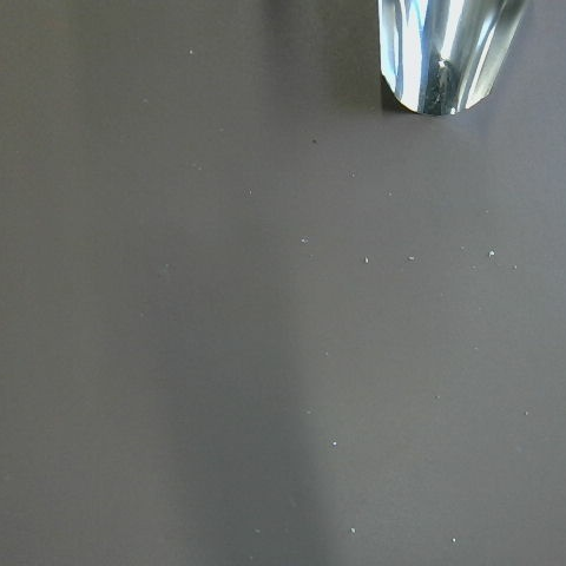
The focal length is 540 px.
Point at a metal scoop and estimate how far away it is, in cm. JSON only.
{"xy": [443, 47], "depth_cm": 32.4}
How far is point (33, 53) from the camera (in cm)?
34.7
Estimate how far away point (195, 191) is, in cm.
34.8
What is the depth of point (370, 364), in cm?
35.1
